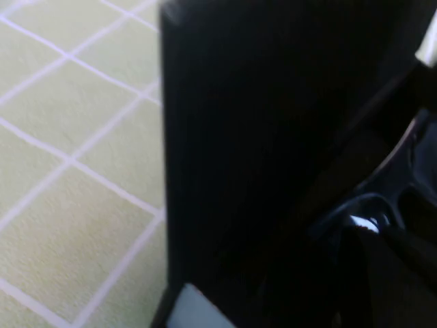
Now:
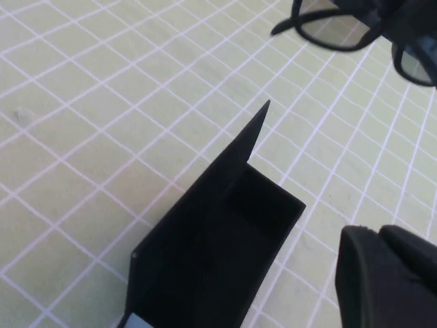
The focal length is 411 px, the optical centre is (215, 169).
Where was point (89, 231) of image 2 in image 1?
[136, 167]
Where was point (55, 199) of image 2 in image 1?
[65, 116]
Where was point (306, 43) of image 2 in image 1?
out of view
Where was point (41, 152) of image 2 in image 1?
[30, 45]
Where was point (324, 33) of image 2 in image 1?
out of view
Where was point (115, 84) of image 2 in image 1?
out of view
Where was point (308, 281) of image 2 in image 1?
out of view
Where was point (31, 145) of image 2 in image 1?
[12, 36]
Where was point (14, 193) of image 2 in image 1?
out of view
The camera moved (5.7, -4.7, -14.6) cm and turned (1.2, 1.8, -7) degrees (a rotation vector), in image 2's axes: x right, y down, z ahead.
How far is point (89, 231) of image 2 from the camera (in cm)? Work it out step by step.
Same point in image 1: (136, 167)
Lens distortion: small
With the camera's turn undone = (136, 167) rotated by (-1.2, -1.8, 7) degrees = (123, 165)
Parallax in y = 165 - 231 = -66 px
Pixels from centre = 165 - 169 = -4 px
Depth = (focal length × move down - pixels from centre × move ahead) / parallax = (411 × (-4.7) - (-4) × (-14.6)) / (-66) = (-1931.7 - 58.4) / (-66) = -1990.1 / (-66) = 30.2 cm
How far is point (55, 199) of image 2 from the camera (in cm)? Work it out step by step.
Same point in image 1: (65, 116)
Lens distortion: small
With the camera's turn undone = (65, 116) rotated by (-1.2, -1.8, 7) degrees = (58, 105)
Parallax in y = 105 - 199 = -94 px
Pixels from centre = 105 - 169 = -64 px
Depth = (focal length × move down - pixels from centre × move ahead) / parallax = (411 × (-4.7) - (-64) × (-14.6)) / (-94) = (-1931.7 - 934.4) / (-94) = -2866.1 / (-94) = 30.5 cm
